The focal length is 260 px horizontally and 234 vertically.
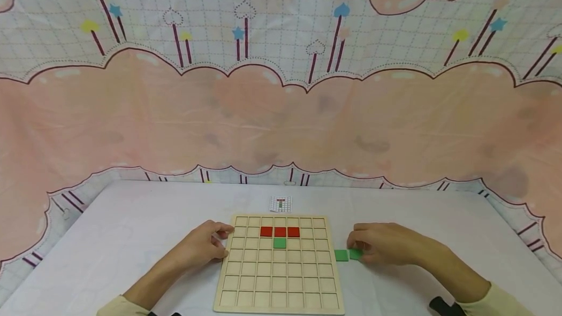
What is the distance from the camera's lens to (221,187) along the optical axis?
68.9 cm

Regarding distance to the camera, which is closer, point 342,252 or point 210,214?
point 342,252

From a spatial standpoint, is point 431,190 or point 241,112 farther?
point 431,190

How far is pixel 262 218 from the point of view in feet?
1.97

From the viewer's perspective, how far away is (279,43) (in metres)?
0.43

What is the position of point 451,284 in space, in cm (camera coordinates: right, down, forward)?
(24.8, 20.3, 38.5)

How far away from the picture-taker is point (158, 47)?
1.410 feet

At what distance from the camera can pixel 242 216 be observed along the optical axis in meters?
0.60

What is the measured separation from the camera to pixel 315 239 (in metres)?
0.56

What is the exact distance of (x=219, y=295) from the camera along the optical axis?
461mm

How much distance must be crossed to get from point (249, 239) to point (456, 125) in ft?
1.68

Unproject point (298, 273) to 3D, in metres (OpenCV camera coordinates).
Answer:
(0.033, 0.243, 0.496)

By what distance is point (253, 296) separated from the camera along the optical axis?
1.506 feet

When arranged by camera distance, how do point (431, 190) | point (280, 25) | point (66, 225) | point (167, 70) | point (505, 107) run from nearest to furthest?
point (280, 25), point (167, 70), point (505, 107), point (66, 225), point (431, 190)

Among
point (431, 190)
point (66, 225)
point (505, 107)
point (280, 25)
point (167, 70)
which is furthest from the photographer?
point (431, 190)

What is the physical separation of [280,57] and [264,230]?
1.299ft

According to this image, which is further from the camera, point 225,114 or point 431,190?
point 431,190

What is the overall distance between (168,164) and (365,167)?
50.0cm

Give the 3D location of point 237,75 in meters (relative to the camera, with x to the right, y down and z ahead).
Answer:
(-0.080, -0.169, 0.472)

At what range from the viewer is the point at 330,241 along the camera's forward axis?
1.807ft

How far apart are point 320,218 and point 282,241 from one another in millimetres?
113

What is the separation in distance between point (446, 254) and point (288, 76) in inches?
16.16

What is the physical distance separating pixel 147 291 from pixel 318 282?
0.943ft
